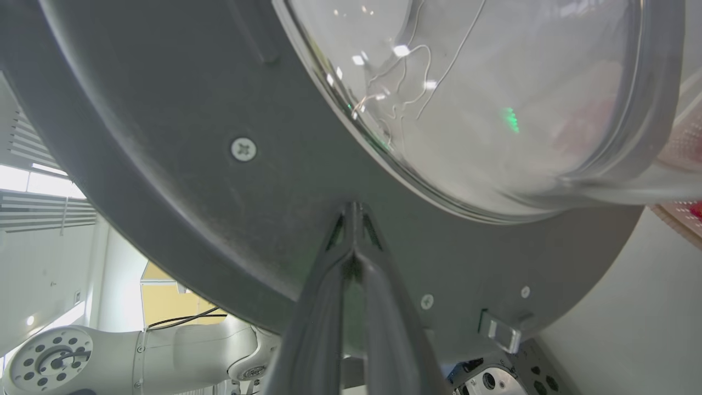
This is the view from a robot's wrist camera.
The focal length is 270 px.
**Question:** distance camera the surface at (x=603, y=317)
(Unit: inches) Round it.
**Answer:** About 18 inches

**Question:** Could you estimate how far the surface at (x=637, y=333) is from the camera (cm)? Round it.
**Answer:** About 41 centimeters

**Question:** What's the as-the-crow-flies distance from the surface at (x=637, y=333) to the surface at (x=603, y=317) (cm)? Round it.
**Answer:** About 5 centimeters

